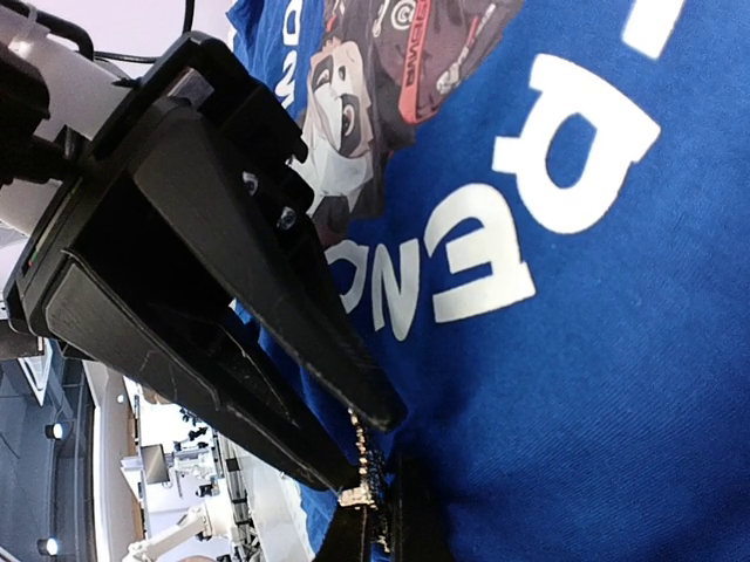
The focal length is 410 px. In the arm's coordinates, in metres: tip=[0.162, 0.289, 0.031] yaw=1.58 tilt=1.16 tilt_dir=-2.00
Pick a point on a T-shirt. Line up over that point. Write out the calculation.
T-shirt: pixel (527, 169)
Where the gripper would land: (430, 465)
Offset right in the picture ≈ 0.030 m
Offset up in the picture ≈ 0.074 m
Picture right, in the arm's axes = (cos(yaw), sin(yaw)) = (cos(1.58), sin(1.58)) = (-0.009, 1.000)
Picture up, in the arm's axes = (-sin(yaw), cos(yaw)) = (-1.000, -0.009)
Move = offset right × picture right + offset up × picture up = 0.030 × (-0.009, 1.000) + 0.074 × (-1.000, -0.009) = (-0.074, 0.029) m
New position = tip + move = (0.162, 0.289) + (-0.074, 0.029) = (0.088, 0.318) m
Length of the move = √((-0.074)² + 0.029²) = 0.079 m
Lined up before the move (within 0.02 m)? 0.079 ≥ 0.02, so no
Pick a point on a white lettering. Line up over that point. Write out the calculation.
White lettering: pixel (571, 90)
Where the gripper would land: (430, 465)
Offset right in the picture ≈ 0.043 m
Offset up in the picture ≈ 0.087 m
Picture right, in the arm's axes = (cos(yaw), sin(yaw)) = (cos(1.58), sin(1.58)) = (-0.009, 1.000)
Picture up, in the arm's axes = (-sin(yaw), cos(yaw)) = (-1.000, -0.009)
Move = offset right × picture right + offset up × picture up = 0.043 × (-0.009, 1.000) + 0.087 × (-1.000, -0.009) = (-0.087, 0.042) m
New position = tip + move = (0.162, 0.289) + (-0.087, 0.042) = (0.075, 0.331) m
Length of the move = √((-0.087)² + 0.042²) = 0.097 m
Lined up before the move (within 0.02 m)? 0.097 ≥ 0.02, so no
